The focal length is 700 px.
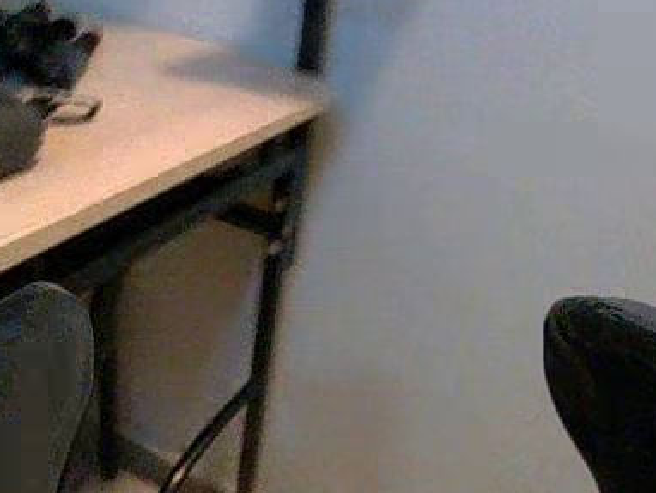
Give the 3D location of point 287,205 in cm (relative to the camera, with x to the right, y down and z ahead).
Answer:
(-4.1, -4.0, 68.3)

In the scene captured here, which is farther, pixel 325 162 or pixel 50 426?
pixel 325 162

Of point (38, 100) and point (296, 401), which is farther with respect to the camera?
point (296, 401)

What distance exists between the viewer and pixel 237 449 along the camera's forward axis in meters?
0.945

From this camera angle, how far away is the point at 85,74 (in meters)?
0.566

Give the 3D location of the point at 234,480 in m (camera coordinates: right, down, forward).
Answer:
(-0.134, 0.333, 0.978)

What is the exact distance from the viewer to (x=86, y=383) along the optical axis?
9.8 cm

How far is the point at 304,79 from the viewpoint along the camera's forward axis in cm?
64.5

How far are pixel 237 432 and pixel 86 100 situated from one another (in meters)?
0.556

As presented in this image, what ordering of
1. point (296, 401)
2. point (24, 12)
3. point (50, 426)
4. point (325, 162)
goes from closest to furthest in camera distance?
point (50, 426) → point (24, 12) → point (325, 162) → point (296, 401)

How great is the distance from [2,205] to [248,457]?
0.633 m

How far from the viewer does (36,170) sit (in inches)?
15.58

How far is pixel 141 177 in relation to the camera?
0.411 m

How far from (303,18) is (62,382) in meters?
0.607

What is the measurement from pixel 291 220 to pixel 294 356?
0.726 ft

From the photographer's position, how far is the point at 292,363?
860mm

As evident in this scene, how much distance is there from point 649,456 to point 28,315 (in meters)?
0.074

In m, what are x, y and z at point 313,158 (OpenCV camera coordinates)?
(-0.017, -0.092, 0.736)

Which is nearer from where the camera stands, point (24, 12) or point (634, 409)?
point (634, 409)

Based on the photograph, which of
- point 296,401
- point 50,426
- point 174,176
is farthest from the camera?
point 296,401

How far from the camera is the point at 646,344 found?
0.083 meters

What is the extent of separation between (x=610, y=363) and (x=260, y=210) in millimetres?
617

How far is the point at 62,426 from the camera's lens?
0.085 metres
